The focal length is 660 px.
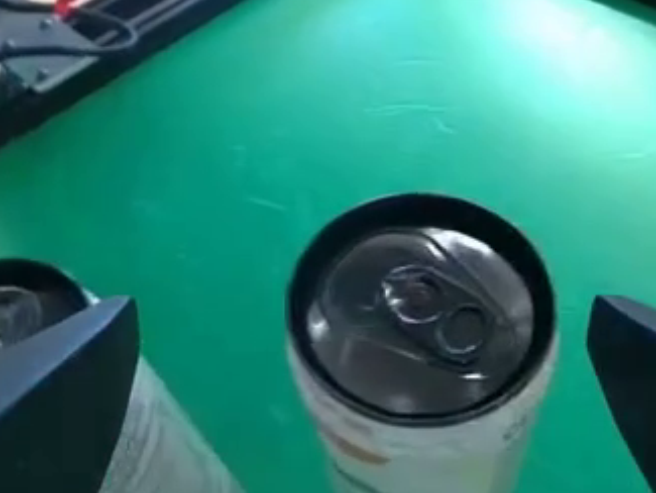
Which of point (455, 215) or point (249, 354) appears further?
point (249, 354)

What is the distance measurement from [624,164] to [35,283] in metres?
0.303

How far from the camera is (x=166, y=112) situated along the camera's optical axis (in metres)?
0.410

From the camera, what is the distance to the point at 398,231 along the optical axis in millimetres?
137

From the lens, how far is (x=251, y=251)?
33.9 cm

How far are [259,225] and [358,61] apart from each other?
0.141m

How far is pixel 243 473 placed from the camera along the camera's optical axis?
271 millimetres

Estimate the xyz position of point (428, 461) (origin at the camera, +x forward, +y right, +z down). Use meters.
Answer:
(0.129, 0.019, 0.042)

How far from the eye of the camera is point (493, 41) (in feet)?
1.368

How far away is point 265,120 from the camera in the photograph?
39.6 centimetres

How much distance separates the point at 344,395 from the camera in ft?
0.401

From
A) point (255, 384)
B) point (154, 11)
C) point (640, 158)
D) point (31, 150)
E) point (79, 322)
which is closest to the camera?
point (79, 322)

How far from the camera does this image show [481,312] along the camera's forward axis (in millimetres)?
125

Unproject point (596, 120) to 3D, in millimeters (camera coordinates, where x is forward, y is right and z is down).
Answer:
(367, 151, -71)

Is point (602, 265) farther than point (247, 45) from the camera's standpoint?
No

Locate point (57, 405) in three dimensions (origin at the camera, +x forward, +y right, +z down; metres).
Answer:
(0.080, -0.033, 0.019)

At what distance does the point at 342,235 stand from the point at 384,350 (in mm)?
26

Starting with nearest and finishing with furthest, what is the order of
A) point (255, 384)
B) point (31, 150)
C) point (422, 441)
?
point (422, 441) < point (255, 384) < point (31, 150)

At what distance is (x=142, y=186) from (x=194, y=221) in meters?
0.044

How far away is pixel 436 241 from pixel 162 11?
379 millimetres

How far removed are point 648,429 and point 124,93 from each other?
39.8 centimetres

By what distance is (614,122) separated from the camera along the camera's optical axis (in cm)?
36.4

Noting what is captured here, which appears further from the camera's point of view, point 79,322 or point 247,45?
point 247,45
